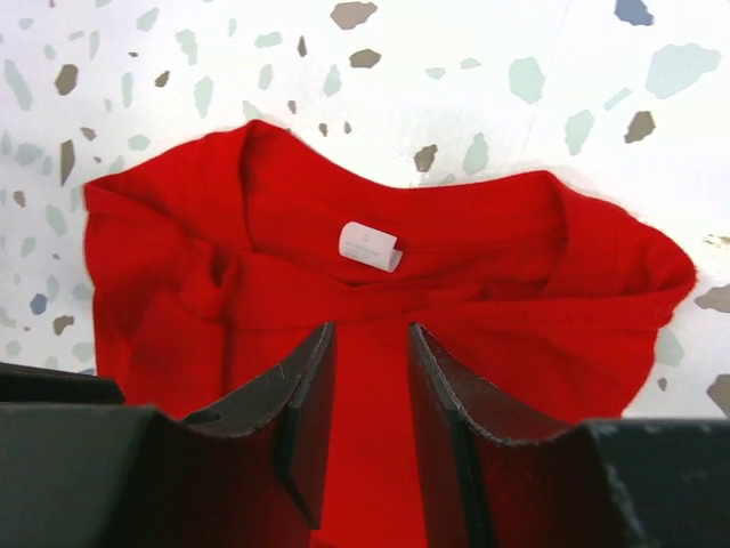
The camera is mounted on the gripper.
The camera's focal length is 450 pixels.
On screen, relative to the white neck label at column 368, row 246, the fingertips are lower.
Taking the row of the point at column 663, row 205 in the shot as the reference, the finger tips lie below it.
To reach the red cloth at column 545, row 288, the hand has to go right.
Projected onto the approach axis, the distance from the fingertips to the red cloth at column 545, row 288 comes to 2.7 centimetres.
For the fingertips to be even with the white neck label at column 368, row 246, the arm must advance 4.8 centimetres.
